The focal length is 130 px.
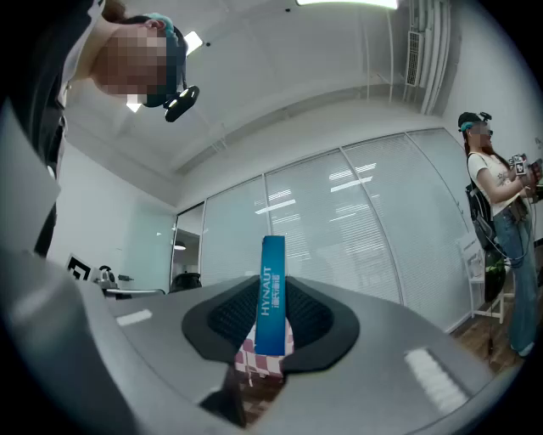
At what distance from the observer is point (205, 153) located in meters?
2.45

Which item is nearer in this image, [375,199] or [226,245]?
[375,199]

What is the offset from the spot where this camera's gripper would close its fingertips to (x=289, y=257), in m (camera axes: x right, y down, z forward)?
(0.175, 0.382, 1.117)

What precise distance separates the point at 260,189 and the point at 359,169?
1.26 m

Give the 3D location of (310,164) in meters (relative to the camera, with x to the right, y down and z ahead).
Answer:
(0.483, -0.645, 1.560)

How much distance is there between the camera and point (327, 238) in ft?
3.81

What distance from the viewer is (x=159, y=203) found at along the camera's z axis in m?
1.96

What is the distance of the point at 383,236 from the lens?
95.4 cm

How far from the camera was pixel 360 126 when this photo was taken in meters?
1.48

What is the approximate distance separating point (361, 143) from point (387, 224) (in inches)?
44.63

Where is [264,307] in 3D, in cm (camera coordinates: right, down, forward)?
(-0.7, 7.5, 8.8)

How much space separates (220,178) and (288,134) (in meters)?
1.38

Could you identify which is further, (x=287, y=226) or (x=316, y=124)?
(x=316, y=124)

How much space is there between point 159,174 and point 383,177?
12.837 feet

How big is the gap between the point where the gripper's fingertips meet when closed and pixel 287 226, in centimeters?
126.7

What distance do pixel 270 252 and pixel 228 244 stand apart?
1561mm

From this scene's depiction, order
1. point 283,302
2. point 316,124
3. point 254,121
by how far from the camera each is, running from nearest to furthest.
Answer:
1. point 283,302
2. point 316,124
3. point 254,121

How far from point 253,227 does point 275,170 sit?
0.84 meters

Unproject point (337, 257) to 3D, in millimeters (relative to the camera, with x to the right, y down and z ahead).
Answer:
(588, 393, 1062)

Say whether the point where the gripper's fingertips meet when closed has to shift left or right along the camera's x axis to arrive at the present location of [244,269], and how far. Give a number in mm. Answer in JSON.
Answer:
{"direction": "left", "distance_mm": 304}

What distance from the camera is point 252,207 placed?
160.6cm

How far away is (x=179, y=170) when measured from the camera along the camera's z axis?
103.59 inches

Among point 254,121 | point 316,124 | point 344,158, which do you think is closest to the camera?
point 344,158

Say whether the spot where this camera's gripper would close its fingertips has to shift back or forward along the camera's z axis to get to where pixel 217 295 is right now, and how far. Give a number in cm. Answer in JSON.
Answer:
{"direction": "back", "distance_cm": 3.7}

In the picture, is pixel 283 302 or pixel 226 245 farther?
pixel 226 245

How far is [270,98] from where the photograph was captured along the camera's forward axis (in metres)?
1.67

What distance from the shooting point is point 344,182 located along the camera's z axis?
4.239 ft
